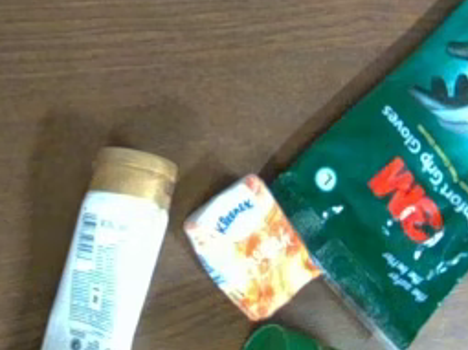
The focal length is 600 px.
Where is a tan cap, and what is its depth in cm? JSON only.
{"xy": [136, 173], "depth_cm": 32.3}
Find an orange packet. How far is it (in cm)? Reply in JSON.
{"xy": [246, 242], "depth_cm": 35.3}
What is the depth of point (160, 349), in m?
0.363
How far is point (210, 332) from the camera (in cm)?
37.2
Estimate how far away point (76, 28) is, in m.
0.369
